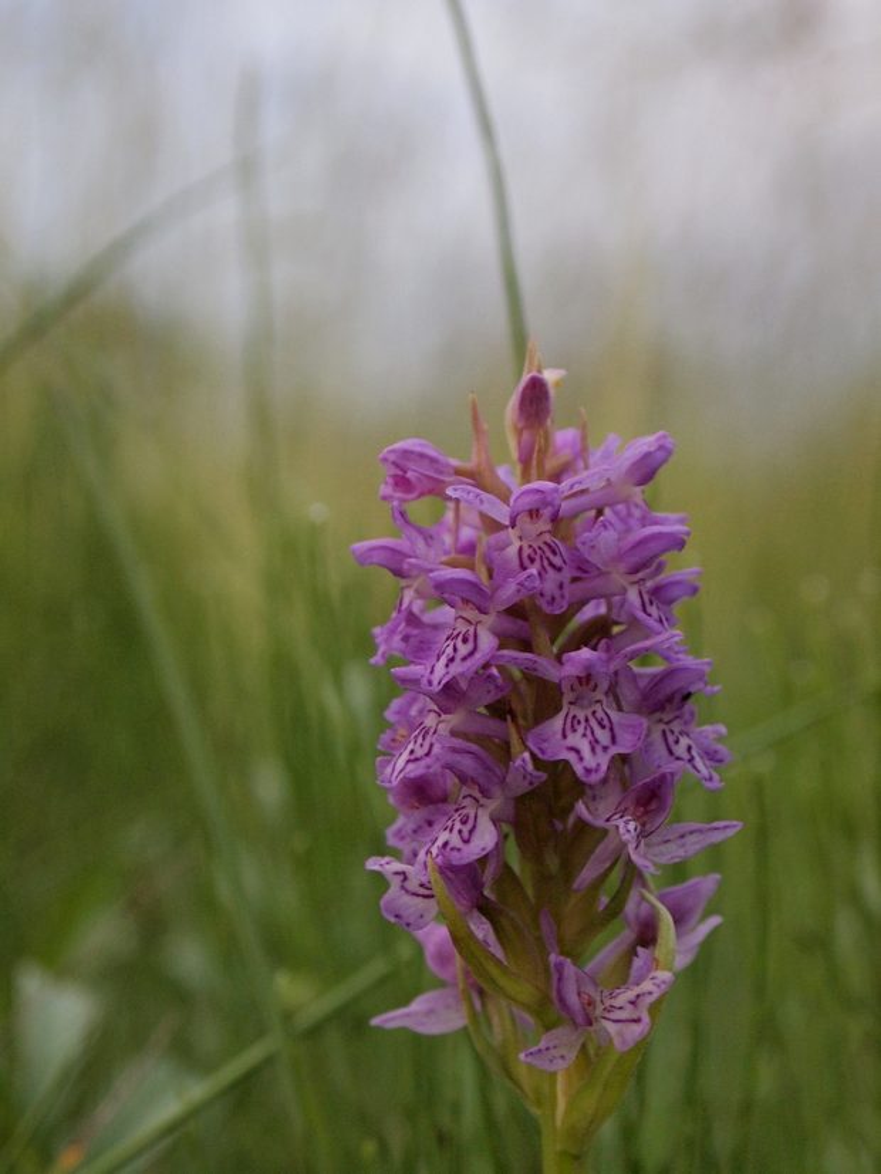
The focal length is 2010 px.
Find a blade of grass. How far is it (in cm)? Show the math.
Location: (185, 735)
Edges: (66, 400), (293, 1139)
Size in pixels = √((293 - 66)² + (1139 - 400)²) = 773 px
True size ≈ 10.0 cm
Depth = focal length × true size / size in pixels = 2010 × 10.0 / 773 = 26.0 cm
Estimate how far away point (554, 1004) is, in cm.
21.5
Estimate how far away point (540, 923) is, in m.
0.218
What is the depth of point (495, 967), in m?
0.213
